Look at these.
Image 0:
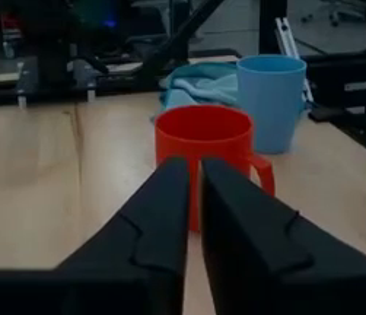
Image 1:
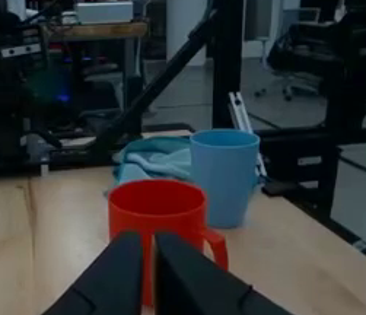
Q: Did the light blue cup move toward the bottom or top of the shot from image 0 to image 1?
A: bottom
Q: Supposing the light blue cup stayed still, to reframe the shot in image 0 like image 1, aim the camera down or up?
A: up
